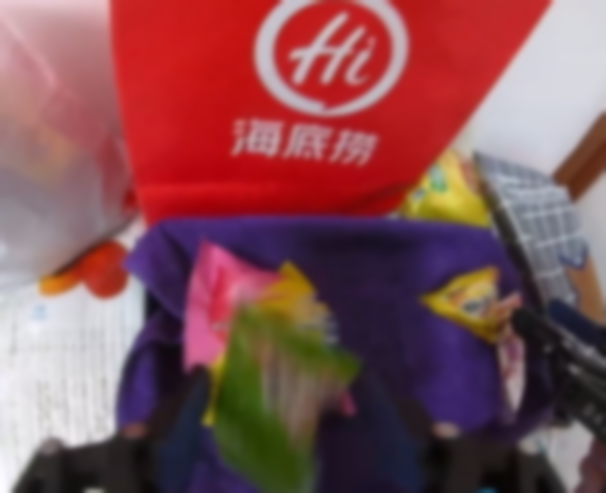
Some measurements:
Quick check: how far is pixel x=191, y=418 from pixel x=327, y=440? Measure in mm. 117 mm
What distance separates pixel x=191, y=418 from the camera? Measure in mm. 83 mm
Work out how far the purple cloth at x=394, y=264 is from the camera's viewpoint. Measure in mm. 259 mm
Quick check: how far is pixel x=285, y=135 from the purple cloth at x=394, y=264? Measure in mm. 145 mm
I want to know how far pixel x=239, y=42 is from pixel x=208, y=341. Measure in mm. 149 mm
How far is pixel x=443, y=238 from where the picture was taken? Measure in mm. 272 mm
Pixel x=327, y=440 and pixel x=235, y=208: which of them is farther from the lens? Pixel x=235, y=208
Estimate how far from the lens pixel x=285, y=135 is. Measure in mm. 182 mm
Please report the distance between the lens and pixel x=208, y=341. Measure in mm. 139 mm
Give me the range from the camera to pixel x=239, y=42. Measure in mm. 125 mm
